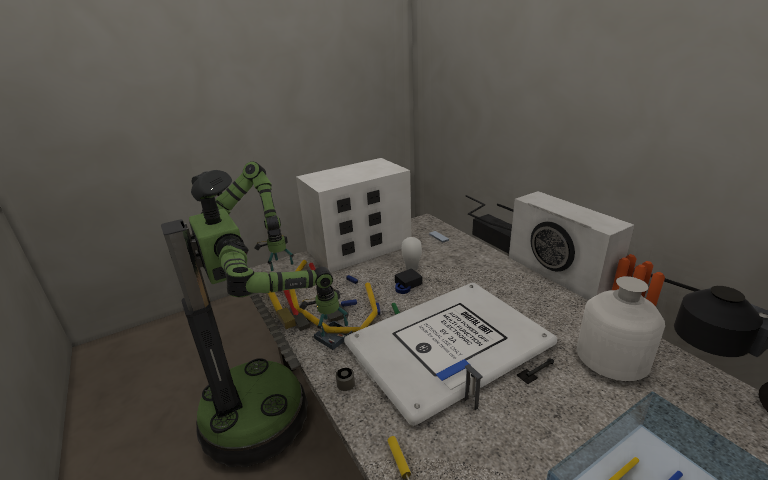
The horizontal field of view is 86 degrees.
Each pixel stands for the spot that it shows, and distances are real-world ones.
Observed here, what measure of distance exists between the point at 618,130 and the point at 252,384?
7.928 ft

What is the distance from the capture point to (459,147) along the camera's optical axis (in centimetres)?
336.4

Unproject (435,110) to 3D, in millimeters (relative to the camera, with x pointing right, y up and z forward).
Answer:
(434, 1092, 3496)

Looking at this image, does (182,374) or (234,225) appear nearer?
(234,225)

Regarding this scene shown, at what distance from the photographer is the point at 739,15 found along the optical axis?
5.493 ft

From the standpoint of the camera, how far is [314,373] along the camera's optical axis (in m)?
1.643

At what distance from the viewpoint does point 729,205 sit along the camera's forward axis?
1883 mm

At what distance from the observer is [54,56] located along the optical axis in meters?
2.375

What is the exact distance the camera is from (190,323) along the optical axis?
185.3cm

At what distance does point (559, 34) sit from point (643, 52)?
19.85 inches

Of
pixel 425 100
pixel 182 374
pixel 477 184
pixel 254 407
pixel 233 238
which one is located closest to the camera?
pixel 233 238

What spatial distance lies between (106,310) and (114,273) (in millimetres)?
301

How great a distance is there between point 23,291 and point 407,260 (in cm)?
225.8

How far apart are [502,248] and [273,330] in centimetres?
136.8

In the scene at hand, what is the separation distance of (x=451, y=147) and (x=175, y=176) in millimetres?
2127

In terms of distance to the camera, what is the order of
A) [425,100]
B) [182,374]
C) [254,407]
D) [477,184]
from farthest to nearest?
1. [425,100]
2. [477,184]
3. [182,374]
4. [254,407]

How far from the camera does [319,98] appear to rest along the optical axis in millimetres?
3271

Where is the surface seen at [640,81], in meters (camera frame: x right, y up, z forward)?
(1.275, 0.788, 2.060)

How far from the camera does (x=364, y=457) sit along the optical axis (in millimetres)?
1312

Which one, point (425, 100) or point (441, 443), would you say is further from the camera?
point (425, 100)

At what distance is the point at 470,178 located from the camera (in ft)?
11.001

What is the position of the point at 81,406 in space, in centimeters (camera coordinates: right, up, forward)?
(-183.4, -100.9, 251.3)

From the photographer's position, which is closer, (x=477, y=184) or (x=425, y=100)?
(x=477, y=184)
